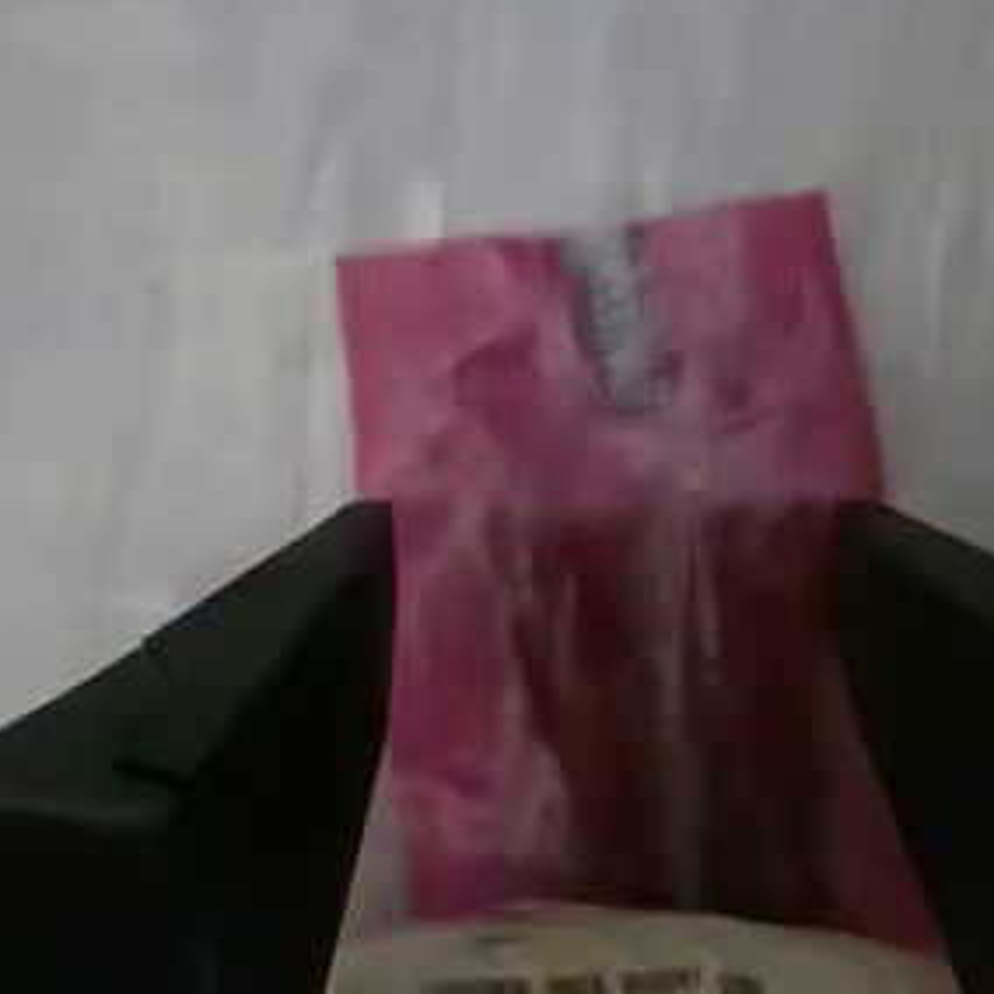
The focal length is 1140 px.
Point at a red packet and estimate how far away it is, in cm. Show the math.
Position in the image: (617, 428)
Edges: (586, 234), (667, 908)
Size in pixels = sqrt((667 - 586)^2 + (908 - 234)^2) = 679 px
Real size: about 6.5 cm
Distance from the camera = focal length * real size / size in pixels = 1140 * 6.5 / 679 = 10.9 cm
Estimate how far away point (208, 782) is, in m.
0.060
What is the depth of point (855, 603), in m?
0.101
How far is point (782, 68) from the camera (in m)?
0.115
